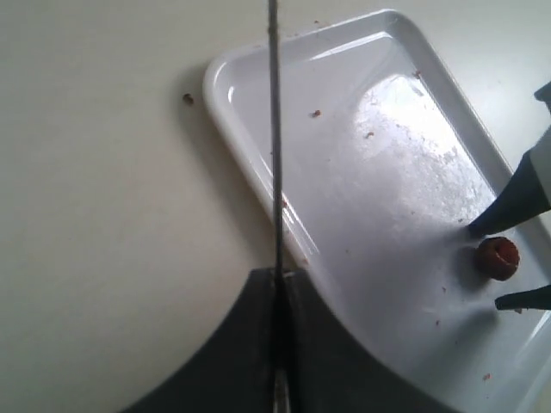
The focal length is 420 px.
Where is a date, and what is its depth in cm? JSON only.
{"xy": [498, 257], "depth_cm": 26.0}
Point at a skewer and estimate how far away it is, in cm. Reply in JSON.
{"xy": [275, 137], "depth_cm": 23.4}
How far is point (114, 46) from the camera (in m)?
0.22
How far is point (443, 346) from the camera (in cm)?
24.3
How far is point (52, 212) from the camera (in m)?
0.18
